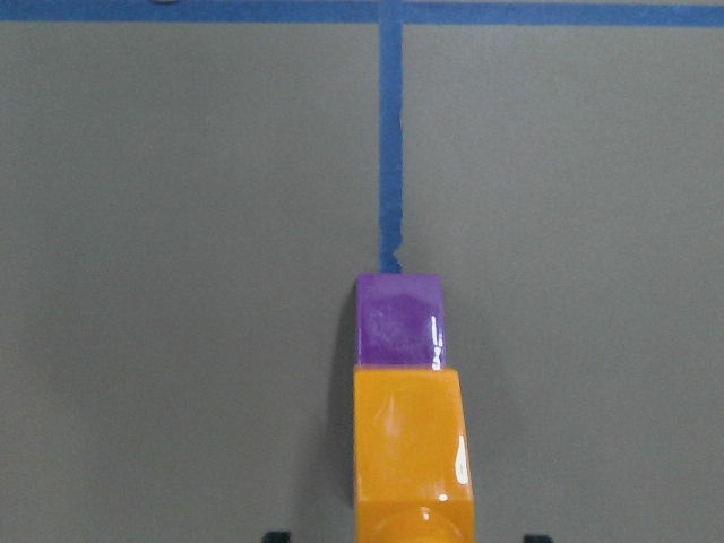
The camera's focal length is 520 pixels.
How far away from the viewer does the round stud @ 413,525 sit (cm)? No need to be exact. 14
Of the orange trapezoid @ 408,453 and the point at 453,346, which one is farther from the camera? point at 453,346
Is the point at 587,437 less than 10 centimetres out from the lens? Answer yes or no. no
Report the depth value at the point at 51,173. Use cm. No need to be exact. 21
Guess how far the point at 110,114 is from the lens. Use cm. No need to be exact. 21
Can you tell how far the point at 200,310 is from the camera (cm)? No need to be exact. 21
depth of the point at 683,240
Use cm. No need to be exact. 22
Estimate depth: the point at 611,518. Use cm. No need to be exact. 21
